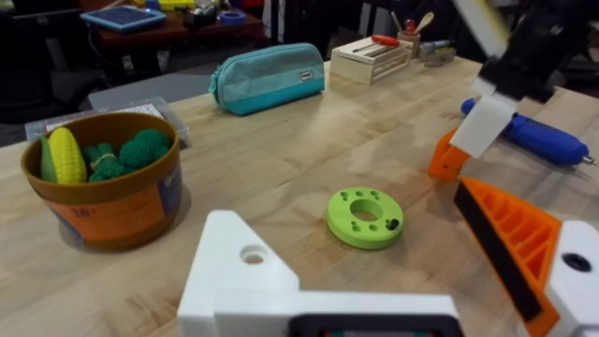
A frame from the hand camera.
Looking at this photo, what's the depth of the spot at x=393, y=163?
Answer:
That's 0.507 meters.
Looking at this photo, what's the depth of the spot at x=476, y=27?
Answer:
That's 0.359 meters.
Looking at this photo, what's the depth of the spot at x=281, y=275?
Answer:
That's 0.080 meters.
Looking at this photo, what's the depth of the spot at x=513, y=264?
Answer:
That's 0.099 meters.
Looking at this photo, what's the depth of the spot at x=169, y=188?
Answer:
That's 0.352 meters.
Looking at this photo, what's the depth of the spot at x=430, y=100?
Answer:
That's 0.695 meters.
